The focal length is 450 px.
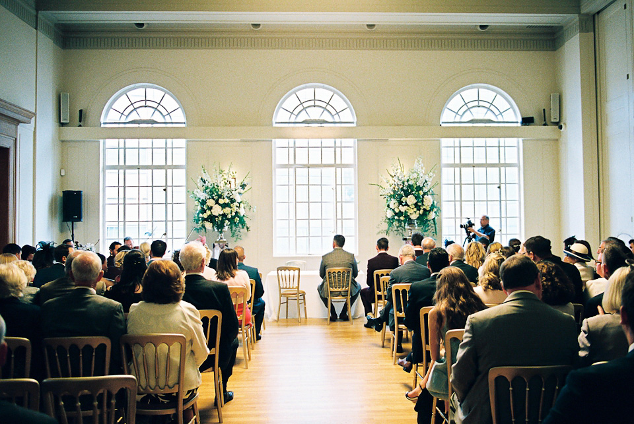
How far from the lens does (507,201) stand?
10.1 metres

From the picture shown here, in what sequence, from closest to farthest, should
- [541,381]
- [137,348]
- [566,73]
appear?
[541,381] < [137,348] < [566,73]

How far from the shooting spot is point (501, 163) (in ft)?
33.2

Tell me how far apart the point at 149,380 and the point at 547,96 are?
9969 millimetres

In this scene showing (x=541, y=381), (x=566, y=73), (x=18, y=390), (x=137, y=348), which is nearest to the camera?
(x=18, y=390)

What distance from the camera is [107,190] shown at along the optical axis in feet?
31.9

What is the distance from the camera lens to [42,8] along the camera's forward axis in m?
8.26

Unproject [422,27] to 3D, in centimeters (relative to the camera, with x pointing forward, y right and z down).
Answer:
(949, 220, -387)

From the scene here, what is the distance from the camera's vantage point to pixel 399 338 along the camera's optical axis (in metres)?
5.54

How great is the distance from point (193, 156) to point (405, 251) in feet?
18.7

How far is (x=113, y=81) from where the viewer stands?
949 cm

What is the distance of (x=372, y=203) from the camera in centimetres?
959

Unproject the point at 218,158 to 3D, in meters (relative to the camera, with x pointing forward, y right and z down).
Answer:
(9.50, -2.07, -1.12)

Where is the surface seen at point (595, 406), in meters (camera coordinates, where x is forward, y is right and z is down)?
(1.33, 0.82, 0.57)

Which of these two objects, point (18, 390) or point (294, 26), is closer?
point (18, 390)

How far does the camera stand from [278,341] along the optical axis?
6125 mm

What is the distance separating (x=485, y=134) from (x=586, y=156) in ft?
6.43

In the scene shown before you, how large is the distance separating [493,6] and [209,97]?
587 cm

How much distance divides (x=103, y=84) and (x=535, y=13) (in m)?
8.77

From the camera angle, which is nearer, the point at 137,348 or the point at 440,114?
the point at 137,348

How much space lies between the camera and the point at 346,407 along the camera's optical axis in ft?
12.6

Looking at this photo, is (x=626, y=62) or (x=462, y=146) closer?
(x=626, y=62)

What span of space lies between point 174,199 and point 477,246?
266 inches
